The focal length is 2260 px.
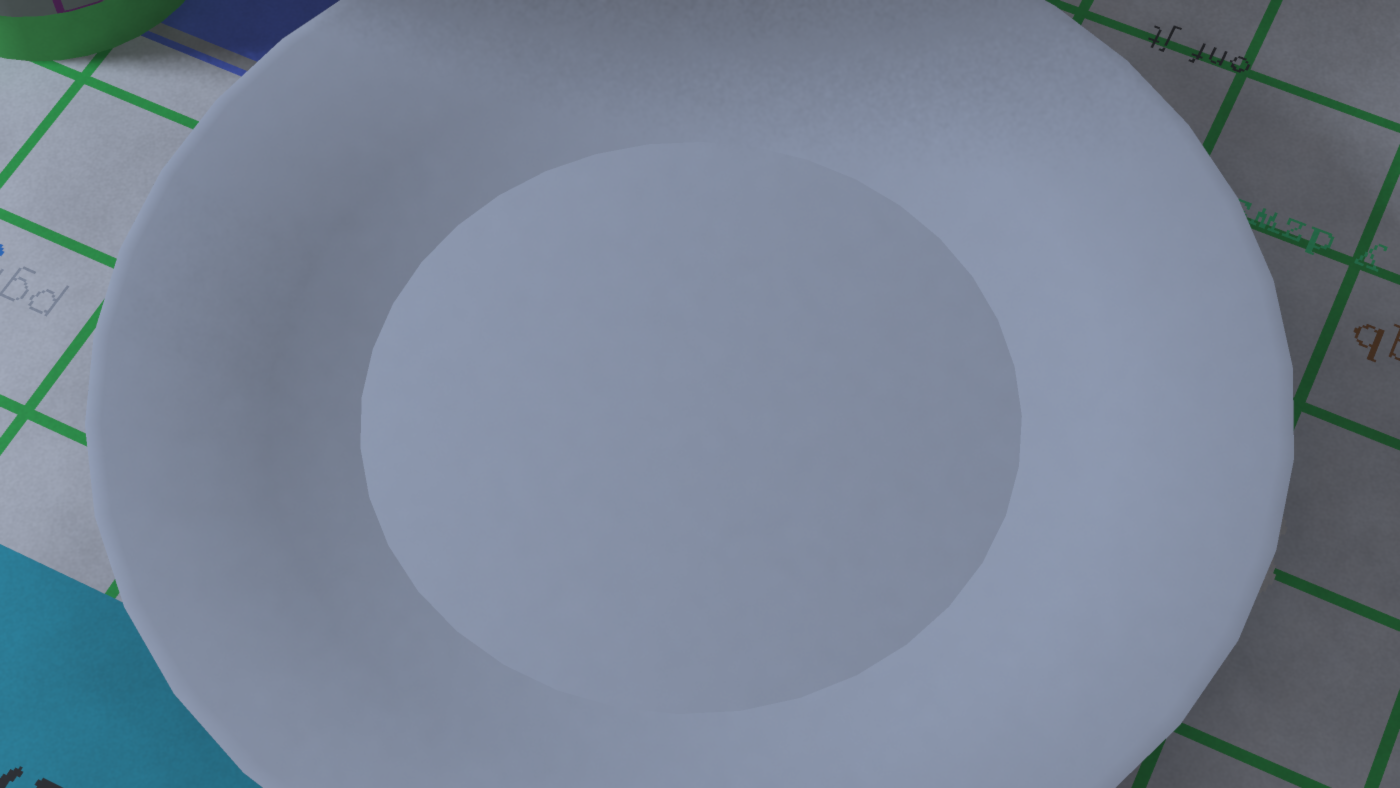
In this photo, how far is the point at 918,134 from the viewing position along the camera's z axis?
1.558ft

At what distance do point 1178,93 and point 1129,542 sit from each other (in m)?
0.12

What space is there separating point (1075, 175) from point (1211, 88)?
5.1cm

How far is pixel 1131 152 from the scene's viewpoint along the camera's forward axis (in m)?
0.46

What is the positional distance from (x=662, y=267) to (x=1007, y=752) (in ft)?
0.42

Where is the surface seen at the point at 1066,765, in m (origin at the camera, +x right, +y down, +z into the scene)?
(0.063, 0.064, 0.389)

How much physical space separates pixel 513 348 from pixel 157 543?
83mm

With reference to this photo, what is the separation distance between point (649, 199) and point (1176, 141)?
0.11m

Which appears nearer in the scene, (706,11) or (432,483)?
(432,483)

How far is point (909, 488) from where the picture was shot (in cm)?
43.7

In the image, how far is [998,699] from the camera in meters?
0.41

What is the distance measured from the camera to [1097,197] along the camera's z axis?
0.46 meters

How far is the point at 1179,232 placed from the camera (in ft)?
1.47

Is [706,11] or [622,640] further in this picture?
[706,11]

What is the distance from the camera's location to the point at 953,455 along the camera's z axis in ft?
1.45

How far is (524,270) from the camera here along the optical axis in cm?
46.4

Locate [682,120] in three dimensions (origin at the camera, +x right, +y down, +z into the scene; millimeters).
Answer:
(-4, -58, 481)

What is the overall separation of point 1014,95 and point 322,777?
20.0 cm

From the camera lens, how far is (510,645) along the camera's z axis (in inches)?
16.56

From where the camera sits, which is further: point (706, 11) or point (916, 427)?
point (706, 11)

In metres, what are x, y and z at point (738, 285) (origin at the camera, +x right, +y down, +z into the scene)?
(0.008, -0.022, 0.462)
